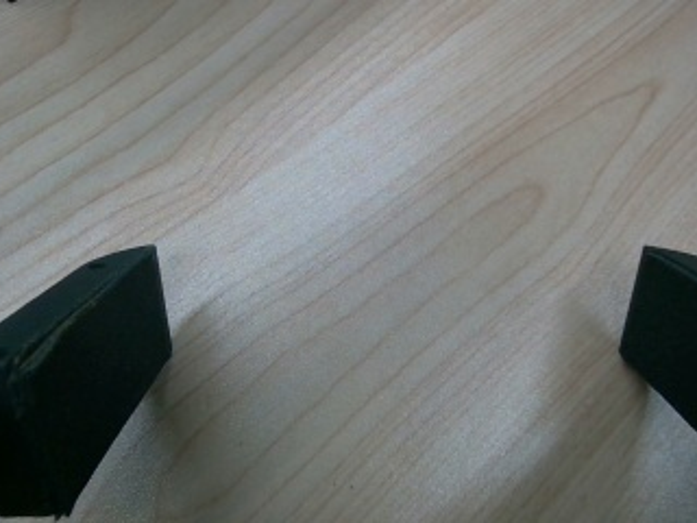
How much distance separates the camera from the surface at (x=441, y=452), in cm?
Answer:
roughly 7.6 cm
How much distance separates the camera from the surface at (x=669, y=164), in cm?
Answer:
roughly 10.0 cm
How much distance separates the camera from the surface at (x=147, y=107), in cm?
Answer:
roughly 10.5 cm
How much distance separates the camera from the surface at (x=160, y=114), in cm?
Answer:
roughly 10.4 cm
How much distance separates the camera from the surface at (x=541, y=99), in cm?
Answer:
roughly 10.7 cm
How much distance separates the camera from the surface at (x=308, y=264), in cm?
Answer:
roughly 9.0 cm
